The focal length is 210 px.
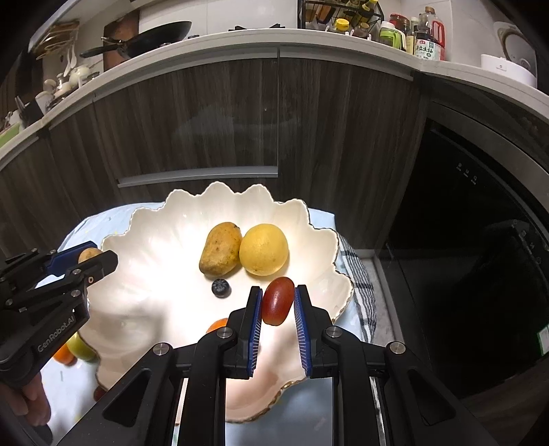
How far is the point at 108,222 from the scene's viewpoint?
32.7cm

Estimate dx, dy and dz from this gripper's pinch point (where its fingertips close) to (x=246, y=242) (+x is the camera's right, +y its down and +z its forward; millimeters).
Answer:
(-34, -31, 96)

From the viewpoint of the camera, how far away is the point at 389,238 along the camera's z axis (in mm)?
682

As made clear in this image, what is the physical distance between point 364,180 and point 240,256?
513 mm

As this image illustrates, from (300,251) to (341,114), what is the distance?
421 mm

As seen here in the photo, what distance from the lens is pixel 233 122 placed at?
482 millimetres

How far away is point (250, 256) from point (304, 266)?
0.059m

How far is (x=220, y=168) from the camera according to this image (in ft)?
1.894

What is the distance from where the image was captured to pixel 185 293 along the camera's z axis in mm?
228

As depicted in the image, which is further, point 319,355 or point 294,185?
point 294,185

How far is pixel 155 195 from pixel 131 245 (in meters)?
0.486

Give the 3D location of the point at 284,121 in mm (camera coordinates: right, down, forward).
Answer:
(18, -292, 482)

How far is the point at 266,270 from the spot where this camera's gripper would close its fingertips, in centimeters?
9.2

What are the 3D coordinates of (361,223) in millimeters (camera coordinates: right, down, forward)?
(302, -46, 716)

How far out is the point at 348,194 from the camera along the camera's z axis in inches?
24.93

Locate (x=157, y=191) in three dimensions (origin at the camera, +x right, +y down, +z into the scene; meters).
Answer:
(-0.405, -0.153, 0.622)

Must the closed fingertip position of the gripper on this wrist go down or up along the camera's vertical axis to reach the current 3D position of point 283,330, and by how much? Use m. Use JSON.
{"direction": "down", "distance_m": 0.055}

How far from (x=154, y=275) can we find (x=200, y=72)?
475mm

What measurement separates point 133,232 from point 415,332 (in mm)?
710

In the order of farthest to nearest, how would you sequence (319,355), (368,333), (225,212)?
1. (225,212)
2. (368,333)
3. (319,355)

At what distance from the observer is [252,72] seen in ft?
1.276

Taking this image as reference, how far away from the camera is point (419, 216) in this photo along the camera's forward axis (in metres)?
0.495

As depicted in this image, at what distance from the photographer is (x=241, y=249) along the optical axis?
22.9 centimetres

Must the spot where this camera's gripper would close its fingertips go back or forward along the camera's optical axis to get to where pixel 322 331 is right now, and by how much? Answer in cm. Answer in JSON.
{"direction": "back", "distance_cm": 5.1}

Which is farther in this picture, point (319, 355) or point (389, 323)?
point (389, 323)

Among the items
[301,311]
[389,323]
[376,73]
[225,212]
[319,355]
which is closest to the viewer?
[319,355]

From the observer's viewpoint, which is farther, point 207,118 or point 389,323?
point 389,323
